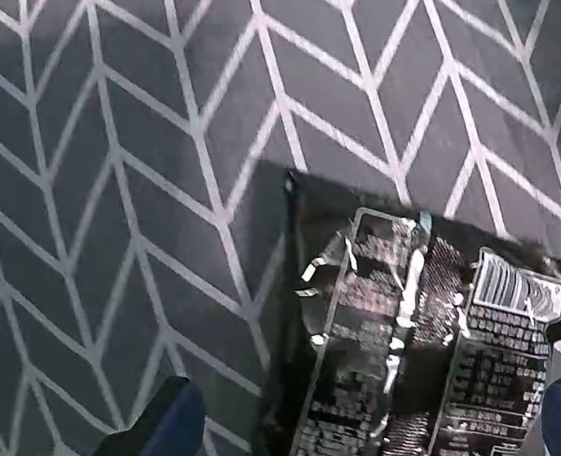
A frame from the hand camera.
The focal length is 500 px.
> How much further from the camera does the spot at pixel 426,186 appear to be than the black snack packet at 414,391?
Approx. 0.030 m.
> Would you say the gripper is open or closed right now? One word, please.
Open
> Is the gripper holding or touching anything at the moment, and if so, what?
It doesn't appear to be holding anything.
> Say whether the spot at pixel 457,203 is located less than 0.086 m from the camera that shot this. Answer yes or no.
No.
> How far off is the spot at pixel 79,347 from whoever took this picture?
Approx. 0.152 m.
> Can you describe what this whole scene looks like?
A shiny black packet with pale printed text and a barcode lies on a dark grey surface patterned with light zigzag lines. It is partly cut off by the edge of the view. Dark shapes that look like the gripper's fingertips show at the bottom and at the right edge.
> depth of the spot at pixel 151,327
Approx. 0.151 m.
